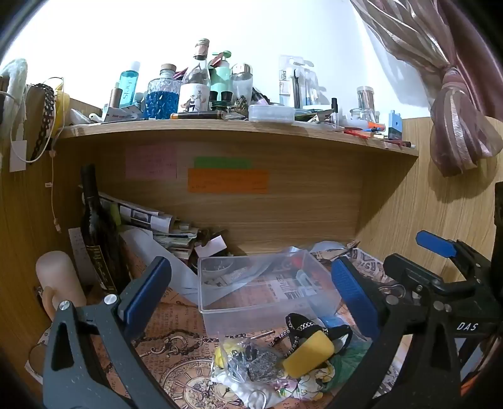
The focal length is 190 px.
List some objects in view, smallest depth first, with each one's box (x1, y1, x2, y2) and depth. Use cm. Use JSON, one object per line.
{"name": "yellow sponge", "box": [283, 330, 335, 378], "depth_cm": 16.9}
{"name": "small clear plastic container", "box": [248, 104, 295, 123], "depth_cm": 23.5}
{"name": "dark wine bottle", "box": [81, 164, 130, 294], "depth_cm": 24.2}
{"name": "blue glass bottle", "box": [143, 64, 181, 119], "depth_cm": 25.3}
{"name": "clear liquor bottle", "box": [178, 39, 211, 113], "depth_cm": 25.4}
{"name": "light blue bottle", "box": [119, 61, 140, 108], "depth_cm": 27.9}
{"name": "green pump bottle", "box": [209, 50, 232, 101], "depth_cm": 34.6}
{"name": "clear plastic box", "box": [198, 250, 341, 336], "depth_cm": 38.1}
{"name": "green sticky note", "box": [194, 156, 252, 169], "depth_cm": 45.8}
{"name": "orange sticky note", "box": [188, 168, 269, 194], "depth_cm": 47.7}

